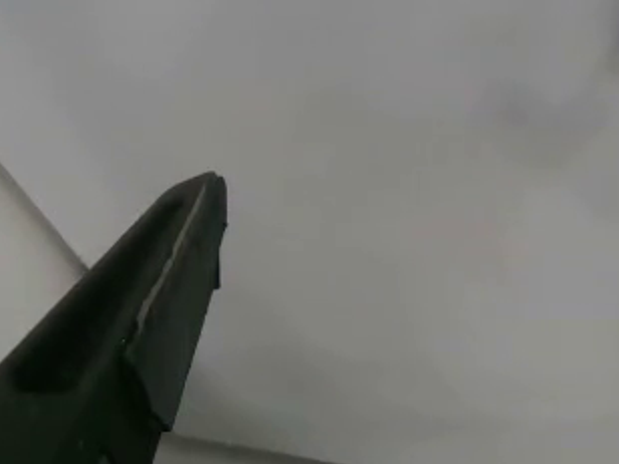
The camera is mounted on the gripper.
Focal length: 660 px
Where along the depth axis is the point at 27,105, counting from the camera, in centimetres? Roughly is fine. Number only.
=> 36
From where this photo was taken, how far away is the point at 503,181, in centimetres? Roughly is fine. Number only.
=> 29
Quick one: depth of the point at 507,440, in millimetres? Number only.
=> 484
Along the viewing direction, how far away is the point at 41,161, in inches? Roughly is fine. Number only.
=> 15
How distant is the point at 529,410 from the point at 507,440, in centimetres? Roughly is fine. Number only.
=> 6
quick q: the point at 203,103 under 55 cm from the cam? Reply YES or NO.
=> YES.
